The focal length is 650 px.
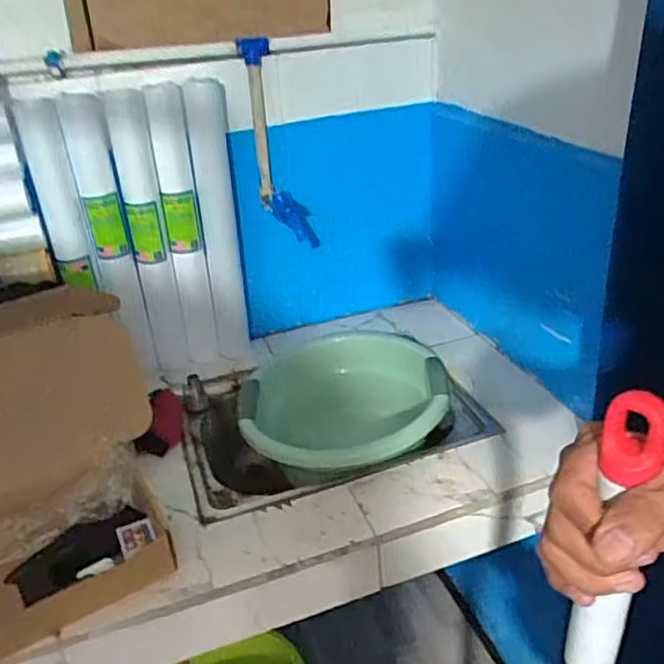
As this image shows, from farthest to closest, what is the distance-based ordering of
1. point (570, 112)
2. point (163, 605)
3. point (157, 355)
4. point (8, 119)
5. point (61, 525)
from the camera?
point (570, 112) → point (157, 355) → point (8, 119) → point (61, 525) → point (163, 605)

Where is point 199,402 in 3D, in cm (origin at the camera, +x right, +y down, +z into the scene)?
(-24.0, 12.8, 118.2)

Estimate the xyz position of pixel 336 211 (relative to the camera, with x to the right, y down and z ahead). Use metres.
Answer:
(0.009, -0.248, 1.344)

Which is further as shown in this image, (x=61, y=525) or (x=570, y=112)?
(x=570, y=112)

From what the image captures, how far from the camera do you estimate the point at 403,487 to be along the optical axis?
93.9 centimetres

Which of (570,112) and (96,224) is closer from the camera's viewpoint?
(96,224)

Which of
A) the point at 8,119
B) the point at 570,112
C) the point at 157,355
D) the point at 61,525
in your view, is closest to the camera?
the point at 61,525

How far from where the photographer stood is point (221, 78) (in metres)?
1.11

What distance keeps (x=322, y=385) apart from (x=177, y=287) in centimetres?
32.6

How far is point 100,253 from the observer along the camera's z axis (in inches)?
44.00

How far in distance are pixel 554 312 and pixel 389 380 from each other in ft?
1.13

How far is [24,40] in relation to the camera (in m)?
1.12

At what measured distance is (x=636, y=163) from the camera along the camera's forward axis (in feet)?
2.40

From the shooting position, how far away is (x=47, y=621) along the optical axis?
0.76 metres

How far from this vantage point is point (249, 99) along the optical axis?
3.898 feet

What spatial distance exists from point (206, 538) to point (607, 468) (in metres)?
0.66

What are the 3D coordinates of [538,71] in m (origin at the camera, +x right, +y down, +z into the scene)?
(0.414, -0.522, 1.311)

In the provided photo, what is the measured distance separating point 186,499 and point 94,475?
0.14 m

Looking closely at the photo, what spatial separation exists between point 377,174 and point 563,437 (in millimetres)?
604

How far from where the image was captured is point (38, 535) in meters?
0.87

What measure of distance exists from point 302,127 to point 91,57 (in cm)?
37.6

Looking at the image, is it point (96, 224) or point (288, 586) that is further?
point (96, 224)

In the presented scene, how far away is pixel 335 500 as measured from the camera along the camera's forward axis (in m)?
0.93
